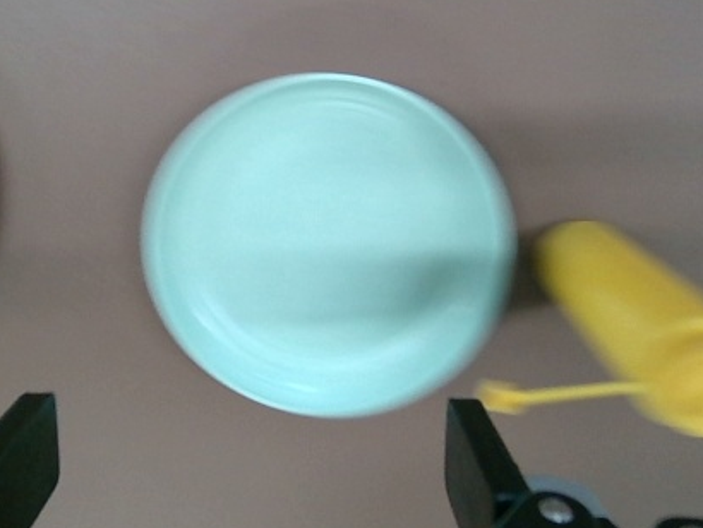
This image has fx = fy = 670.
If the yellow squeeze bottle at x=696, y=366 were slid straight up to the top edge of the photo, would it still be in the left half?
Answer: no
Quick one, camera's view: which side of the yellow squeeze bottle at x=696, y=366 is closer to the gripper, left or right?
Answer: left
